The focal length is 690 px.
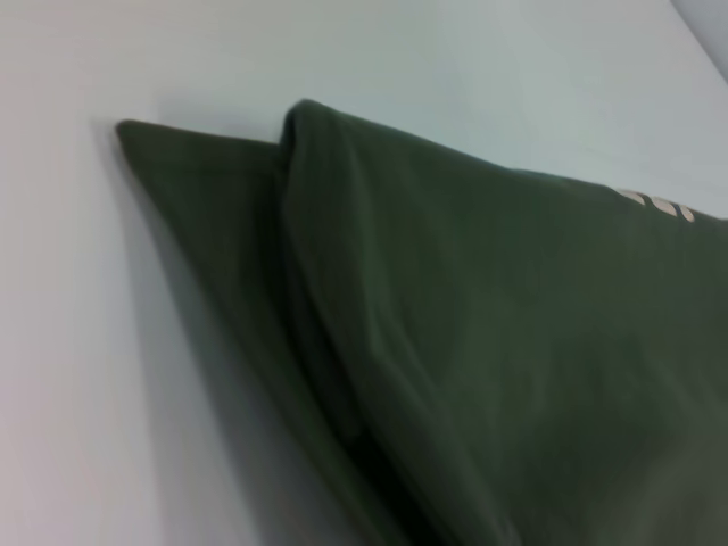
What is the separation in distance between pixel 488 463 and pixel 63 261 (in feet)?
0.582

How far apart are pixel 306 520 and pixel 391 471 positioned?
35 millimetres

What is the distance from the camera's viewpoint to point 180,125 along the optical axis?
0.916 ft

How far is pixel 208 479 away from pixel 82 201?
0.102 meters

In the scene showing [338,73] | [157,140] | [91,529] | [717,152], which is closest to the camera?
[91,529]

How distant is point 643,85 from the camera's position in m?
0.671

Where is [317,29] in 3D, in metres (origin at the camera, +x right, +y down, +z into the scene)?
(-0.021, -0.136, 0.381)

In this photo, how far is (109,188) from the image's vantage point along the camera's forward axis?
0.805 feet

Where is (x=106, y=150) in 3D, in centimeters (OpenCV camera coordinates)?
(-9.1, -4.6, 25.3)

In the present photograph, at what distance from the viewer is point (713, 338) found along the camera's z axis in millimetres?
446

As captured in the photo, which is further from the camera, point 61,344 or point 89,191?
point 89,191

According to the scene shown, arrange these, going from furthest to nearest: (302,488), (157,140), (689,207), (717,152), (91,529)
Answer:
(717,152) → (689,207) → (157,140) → (302,488) → (91,529)

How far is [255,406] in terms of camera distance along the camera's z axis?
232 mm

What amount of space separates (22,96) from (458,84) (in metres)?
0.276

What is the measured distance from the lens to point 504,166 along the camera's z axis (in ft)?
1.354

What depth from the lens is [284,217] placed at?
27.1 centimetres

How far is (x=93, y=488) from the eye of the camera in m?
0.189

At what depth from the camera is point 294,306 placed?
25.5 cm

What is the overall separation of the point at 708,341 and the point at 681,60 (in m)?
0.495

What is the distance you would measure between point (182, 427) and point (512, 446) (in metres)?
0.148

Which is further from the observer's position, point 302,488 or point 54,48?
point 54,48

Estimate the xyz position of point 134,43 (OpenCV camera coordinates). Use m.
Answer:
(-0.092, -0.097, 0.291)

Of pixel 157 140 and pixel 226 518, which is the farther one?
pixel 157 140
